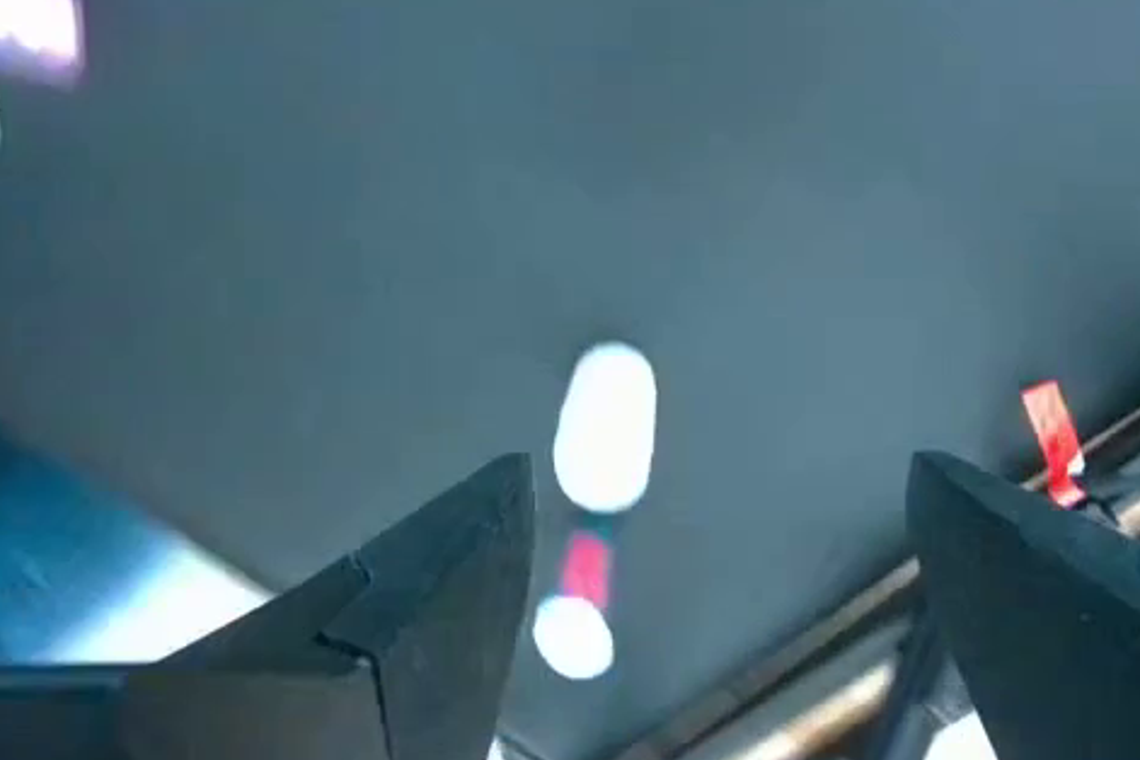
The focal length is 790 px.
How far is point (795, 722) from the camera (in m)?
0.380
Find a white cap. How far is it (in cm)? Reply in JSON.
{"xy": [570, 630], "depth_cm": 31.7}
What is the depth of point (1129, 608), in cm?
6.4
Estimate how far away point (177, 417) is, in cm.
33.9
